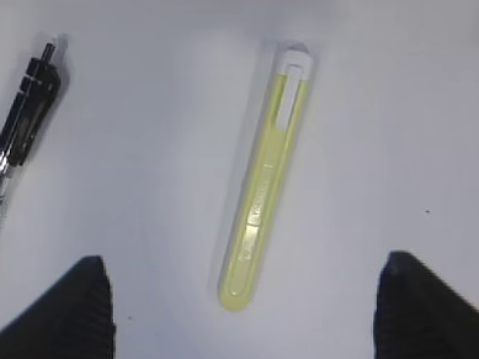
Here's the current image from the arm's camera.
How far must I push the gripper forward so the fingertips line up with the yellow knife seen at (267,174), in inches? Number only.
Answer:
5.9
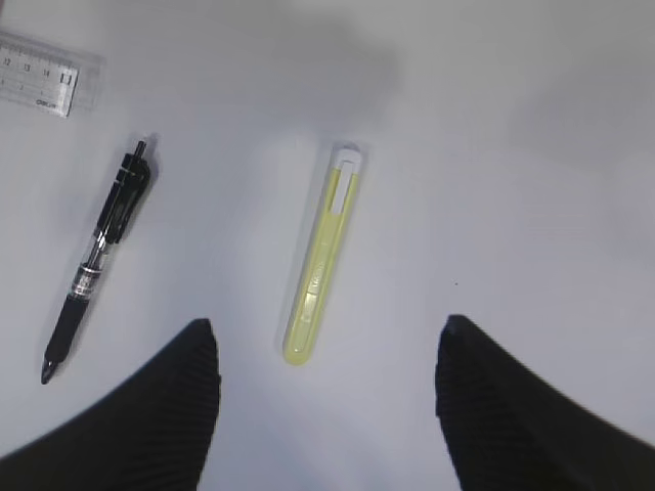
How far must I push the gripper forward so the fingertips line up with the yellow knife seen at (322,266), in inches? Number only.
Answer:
5.9
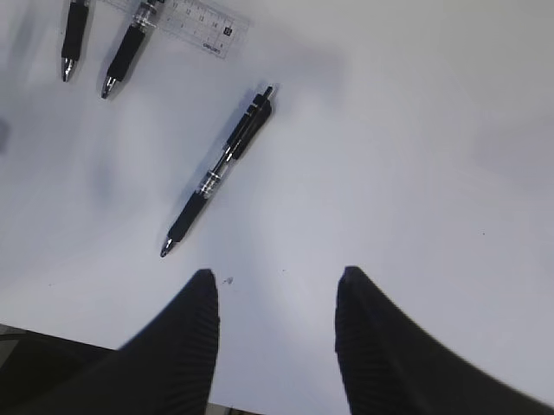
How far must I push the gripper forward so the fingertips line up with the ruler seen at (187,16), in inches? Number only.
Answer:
8.9
